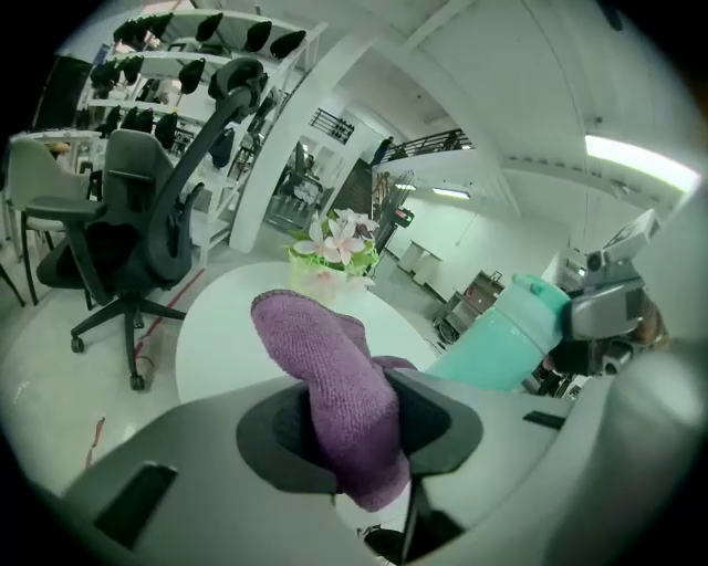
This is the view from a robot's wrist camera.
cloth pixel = (332, 387)
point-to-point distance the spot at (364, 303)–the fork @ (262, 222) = No fork visible.
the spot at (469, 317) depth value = 2.69m.
